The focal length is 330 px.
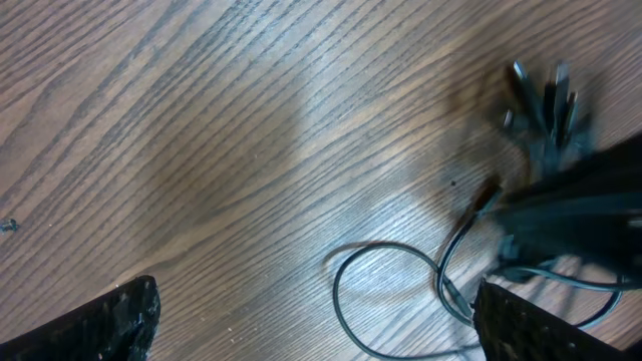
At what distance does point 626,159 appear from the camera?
0.136 meters

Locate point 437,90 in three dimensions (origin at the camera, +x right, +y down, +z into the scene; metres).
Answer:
(0.082, -0.064, 0.230)

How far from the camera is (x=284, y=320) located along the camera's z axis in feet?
0.852

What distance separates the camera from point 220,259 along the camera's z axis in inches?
9.35

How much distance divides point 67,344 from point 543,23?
0.301 metres

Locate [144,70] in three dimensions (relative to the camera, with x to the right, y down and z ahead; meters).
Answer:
(-0.108, -0.067, 0.198)

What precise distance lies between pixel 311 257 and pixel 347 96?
121 millimetres

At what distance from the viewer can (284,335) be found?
264mm

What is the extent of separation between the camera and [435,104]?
0.232 metres

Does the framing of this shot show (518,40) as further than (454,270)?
No

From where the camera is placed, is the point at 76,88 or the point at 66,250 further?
the point at 66,250

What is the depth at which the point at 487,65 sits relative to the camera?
23.1 cm

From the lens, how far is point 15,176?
202mm

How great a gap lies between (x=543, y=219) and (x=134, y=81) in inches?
9.56

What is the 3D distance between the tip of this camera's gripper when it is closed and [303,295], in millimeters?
171

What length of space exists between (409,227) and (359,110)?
9.9cm

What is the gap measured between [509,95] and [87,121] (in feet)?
0.942

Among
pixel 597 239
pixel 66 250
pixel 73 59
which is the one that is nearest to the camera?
pixel 597 239

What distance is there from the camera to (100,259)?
0.734 feet

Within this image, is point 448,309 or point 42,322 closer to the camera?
point 42,322

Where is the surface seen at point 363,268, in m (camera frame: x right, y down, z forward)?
(0.033, 0.069, 0.258)

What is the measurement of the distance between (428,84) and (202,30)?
0.501ft

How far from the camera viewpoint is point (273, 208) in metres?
0.233

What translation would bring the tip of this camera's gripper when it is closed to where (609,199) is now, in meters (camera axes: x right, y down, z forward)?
(0.119, -0.026, 0.037)

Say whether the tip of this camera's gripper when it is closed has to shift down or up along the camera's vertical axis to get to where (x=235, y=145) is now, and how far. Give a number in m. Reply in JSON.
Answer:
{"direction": "up", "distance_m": 0.057}

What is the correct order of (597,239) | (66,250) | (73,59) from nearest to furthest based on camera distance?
(597,239), (73,59), (66,250)

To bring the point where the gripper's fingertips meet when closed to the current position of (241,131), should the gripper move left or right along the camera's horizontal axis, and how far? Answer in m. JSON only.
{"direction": "left", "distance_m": 0.052}
